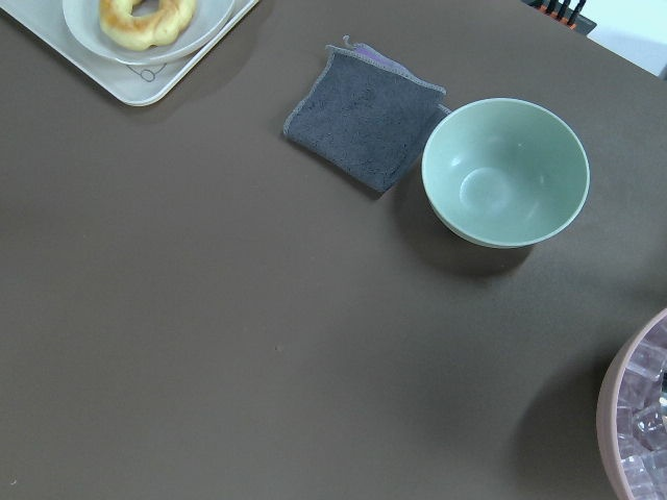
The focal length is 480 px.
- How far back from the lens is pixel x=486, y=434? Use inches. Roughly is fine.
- Somewhere near 15 in.
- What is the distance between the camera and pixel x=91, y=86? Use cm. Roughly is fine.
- Approximately 52 cm.
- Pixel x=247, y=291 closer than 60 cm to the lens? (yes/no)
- yes
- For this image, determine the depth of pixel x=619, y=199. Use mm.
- Roughly 436 mm.
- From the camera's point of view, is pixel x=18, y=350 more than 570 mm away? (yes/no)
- no
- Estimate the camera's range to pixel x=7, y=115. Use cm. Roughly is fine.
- I'd say 52 cm.
